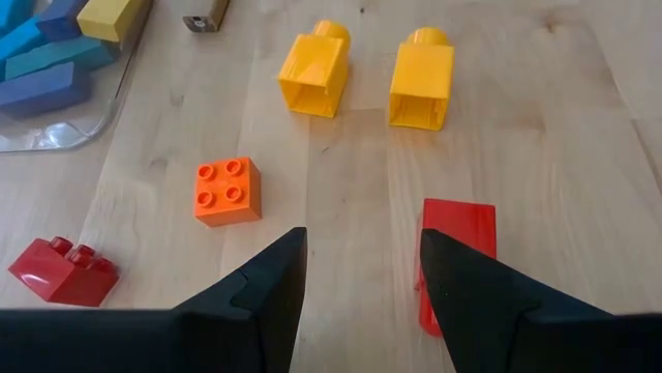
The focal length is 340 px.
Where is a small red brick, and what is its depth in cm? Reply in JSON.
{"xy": [62, 271], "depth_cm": 16.1}
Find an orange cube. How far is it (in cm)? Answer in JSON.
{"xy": [229, 189], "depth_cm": 18.0}
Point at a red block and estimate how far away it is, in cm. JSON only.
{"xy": [468, 220], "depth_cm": 14.8}
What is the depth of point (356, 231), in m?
0.18
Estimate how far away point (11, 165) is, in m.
0.23
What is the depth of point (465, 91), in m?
0.21
